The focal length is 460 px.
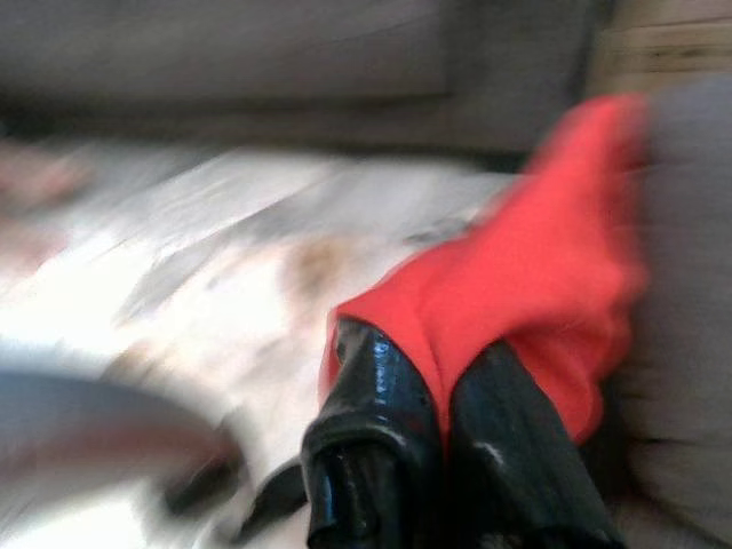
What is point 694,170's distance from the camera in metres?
0.234

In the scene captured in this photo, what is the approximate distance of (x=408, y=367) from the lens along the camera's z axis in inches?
2.46

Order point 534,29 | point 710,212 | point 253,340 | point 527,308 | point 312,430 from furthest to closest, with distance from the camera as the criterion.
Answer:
point 253,340 > point 534,29 > point 710,212 > point 527,308 > point 312,430

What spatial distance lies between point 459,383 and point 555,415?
0.013 meters

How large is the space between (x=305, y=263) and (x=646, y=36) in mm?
781

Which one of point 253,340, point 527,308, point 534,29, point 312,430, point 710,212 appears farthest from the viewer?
point 253,340

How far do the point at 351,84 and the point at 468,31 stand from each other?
0.234 metres

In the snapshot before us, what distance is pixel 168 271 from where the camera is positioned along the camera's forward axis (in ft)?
3.393

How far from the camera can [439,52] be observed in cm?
80.5

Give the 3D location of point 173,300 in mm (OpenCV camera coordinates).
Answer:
(-405, 70, 980)

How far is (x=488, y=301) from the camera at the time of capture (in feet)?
0.257

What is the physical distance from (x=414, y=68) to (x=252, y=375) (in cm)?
63.2

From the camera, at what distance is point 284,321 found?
2.940ft

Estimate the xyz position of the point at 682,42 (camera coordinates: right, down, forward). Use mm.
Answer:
(586, -411, 837)

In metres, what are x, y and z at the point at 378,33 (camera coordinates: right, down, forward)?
(0.026, -0.411, 0.808)

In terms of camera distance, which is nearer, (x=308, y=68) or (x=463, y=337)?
(x=463, y=337)

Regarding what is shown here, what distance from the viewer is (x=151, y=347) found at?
0.916m

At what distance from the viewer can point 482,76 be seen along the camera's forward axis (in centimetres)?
82.9

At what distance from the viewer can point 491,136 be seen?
0.904 m

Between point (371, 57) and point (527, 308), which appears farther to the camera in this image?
point (371, 57)

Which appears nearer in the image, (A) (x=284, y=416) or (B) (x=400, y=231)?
(A) (x=284, y=416)

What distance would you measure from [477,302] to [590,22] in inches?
33.92
